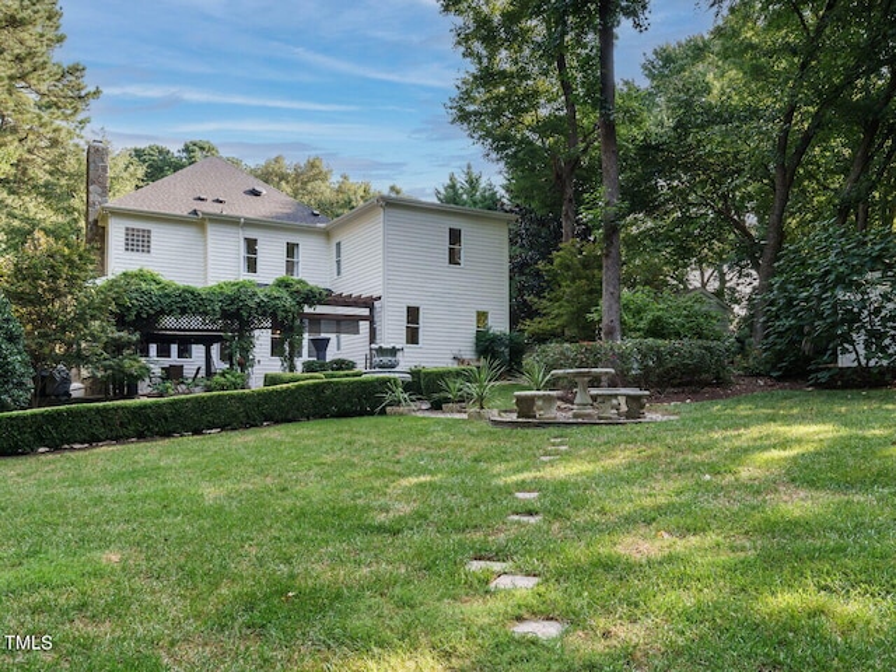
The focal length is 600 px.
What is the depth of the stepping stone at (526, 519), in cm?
354.3
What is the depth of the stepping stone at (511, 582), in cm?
252.0
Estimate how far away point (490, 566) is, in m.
2.751
